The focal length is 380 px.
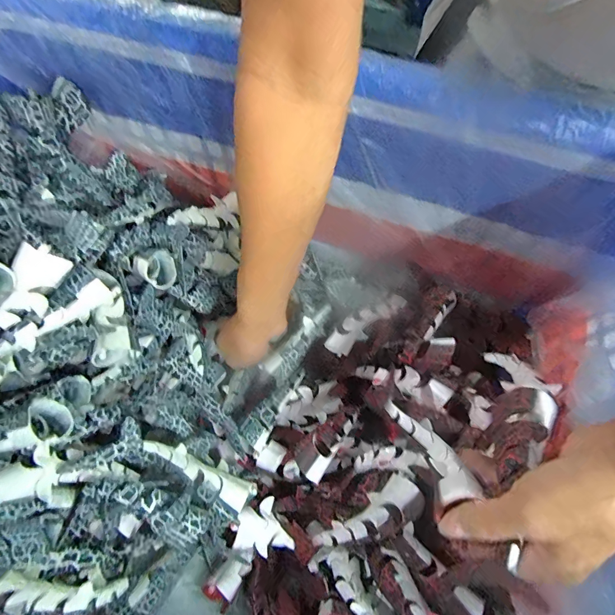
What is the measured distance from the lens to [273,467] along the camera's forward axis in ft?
1.70

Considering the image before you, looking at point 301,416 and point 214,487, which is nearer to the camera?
point 214,487

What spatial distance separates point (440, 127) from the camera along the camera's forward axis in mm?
370

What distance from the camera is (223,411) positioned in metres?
0.52

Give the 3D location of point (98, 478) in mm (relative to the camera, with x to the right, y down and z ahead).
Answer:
(-234, 191, 421)

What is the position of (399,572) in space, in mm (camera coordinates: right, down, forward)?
(101, 291, 412)

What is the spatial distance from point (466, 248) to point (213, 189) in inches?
15.05

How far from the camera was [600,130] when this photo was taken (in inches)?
12.92

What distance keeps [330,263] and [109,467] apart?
430 millimetres

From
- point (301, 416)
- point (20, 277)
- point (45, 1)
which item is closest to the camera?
point (20, 277)

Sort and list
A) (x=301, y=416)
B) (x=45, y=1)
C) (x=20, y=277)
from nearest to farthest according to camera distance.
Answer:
(x=20, y=277)
(x=45, y=1)
(x=301, y=416)

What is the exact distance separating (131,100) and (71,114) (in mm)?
82

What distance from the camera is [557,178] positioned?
1.238ft

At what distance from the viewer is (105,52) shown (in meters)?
0.43

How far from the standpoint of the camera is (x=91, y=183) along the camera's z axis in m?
0.48

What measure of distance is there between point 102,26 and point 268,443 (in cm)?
53.5

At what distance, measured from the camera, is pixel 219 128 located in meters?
0.47

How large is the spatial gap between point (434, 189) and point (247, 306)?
0.26m

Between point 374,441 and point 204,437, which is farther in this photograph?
point 374,441

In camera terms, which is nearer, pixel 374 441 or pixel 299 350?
pixel 374 441

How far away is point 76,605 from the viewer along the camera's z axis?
14.71 inches

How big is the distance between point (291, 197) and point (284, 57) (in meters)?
0.10

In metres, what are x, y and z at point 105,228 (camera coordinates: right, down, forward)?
(-0.252, -0.098, 0.468)
